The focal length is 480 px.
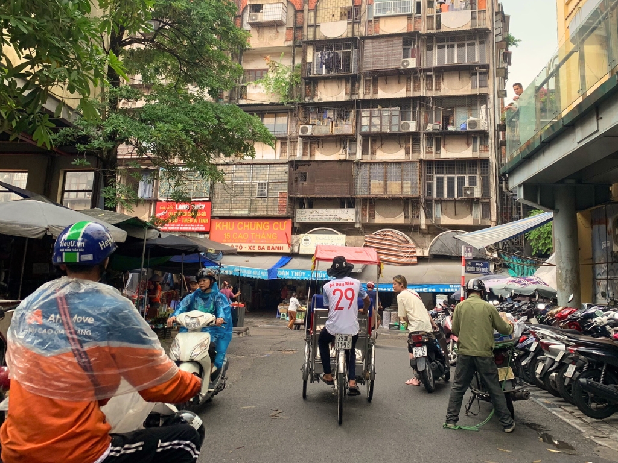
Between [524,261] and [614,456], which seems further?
[524,261]

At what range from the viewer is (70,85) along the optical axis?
4.03 m

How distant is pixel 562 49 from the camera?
866cm

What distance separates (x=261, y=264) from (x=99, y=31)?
66.8 feet

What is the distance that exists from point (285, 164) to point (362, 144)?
440 centimetres

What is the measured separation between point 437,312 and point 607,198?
4.80m

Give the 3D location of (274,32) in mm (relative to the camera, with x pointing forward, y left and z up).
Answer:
(28979, 2046, 12005)

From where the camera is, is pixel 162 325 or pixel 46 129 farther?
pixel 162 325

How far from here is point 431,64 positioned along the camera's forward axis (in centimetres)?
2548

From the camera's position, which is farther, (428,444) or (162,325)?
(162,325)

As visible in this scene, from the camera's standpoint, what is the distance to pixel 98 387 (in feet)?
6.26

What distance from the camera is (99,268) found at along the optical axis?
7.03 ft

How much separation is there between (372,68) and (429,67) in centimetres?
307

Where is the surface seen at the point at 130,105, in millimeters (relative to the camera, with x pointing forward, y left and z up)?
(12482, 4500, 3185)

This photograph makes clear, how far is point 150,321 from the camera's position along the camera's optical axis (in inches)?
500

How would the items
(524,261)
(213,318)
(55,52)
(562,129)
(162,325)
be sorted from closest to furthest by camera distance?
(55,52) < (213,318) < (562,129) < (162,325) < (524,261)

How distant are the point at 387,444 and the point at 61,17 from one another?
182 inches

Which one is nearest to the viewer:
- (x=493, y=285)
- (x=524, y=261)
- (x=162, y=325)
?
(x=162, y=325)

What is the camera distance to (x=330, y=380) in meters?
5.54

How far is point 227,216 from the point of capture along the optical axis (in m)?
26.7

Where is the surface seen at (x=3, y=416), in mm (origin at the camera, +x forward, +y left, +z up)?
(5039, 3045, -1859)

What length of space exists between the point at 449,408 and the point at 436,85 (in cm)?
2342

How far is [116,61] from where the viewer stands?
4.44 meters
